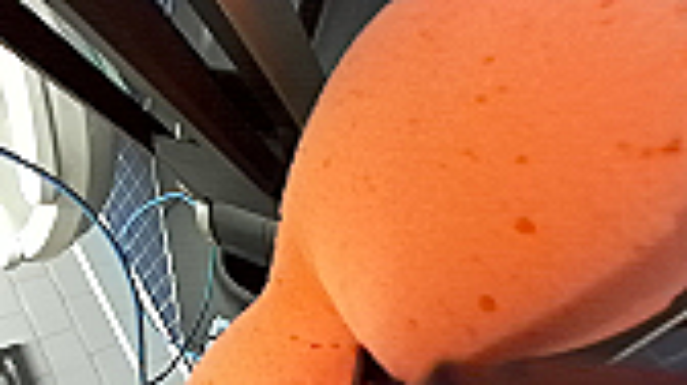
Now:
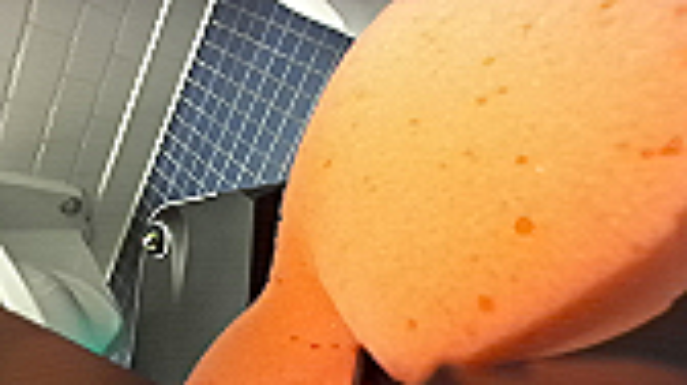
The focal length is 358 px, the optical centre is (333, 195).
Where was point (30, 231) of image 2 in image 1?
out of view
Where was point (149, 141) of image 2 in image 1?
out of view
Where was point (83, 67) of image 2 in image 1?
out of view
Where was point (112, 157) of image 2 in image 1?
out of view
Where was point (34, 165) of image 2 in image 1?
out of view
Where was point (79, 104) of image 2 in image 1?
out of view
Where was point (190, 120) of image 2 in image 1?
out of view
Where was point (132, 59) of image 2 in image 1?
out of view
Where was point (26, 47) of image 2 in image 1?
out of view
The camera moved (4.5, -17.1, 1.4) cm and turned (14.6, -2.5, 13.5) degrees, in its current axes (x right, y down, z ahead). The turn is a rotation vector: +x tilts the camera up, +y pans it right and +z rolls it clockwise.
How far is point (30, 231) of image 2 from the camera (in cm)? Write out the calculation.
In image 1: out of view, so can't triangulate
Depth ≈ 83.6 cm
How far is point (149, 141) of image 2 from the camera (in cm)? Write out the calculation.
In image 1: out of view, so can't triangulate
Depth ≈ 98.5 cm
